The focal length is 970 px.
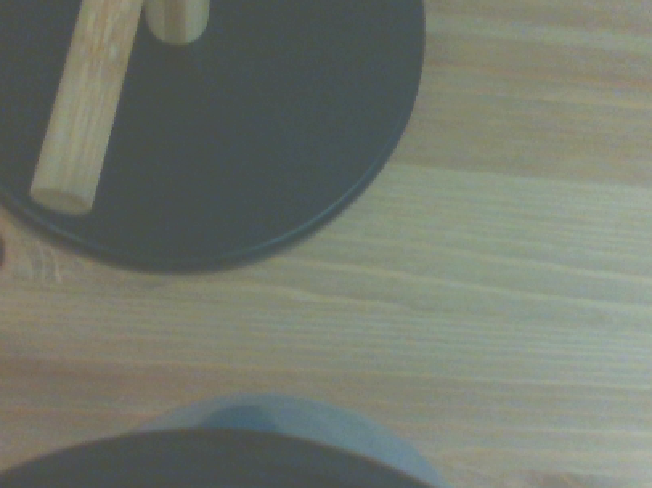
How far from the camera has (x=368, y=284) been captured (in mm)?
307

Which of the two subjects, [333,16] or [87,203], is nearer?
[87,203]

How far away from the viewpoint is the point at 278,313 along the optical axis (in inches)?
11.91

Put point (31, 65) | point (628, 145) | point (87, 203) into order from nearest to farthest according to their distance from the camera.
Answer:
point (87, 203) → point (31, 65) → point (628, 145)

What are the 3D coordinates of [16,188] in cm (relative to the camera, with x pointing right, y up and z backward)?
(-9.2, 1.7, -28.9)

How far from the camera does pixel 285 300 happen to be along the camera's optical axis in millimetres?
303

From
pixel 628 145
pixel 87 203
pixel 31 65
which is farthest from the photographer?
pixel 628 145

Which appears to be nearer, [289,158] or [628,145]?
[289,158]

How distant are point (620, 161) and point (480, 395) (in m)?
0.091

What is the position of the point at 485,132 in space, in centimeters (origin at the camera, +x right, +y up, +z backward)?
(5.3, 3.7, -32.0)

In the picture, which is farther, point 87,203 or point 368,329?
point 368,329

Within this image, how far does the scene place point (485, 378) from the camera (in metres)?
0.307

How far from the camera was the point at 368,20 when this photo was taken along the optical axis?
310 mm

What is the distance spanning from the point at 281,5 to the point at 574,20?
0.100 m

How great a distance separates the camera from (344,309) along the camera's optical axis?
1.001 ft

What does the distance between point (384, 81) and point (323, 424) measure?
109 millimetres

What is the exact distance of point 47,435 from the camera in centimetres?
28.9

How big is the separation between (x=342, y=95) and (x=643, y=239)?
0.359ft

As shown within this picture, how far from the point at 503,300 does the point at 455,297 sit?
1.6 cm

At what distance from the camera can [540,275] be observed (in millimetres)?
314

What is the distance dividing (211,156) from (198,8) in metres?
0.044

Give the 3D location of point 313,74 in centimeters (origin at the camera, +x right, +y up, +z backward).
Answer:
(-0.4, 5.3, -30.5)

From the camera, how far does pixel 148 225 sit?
292mm
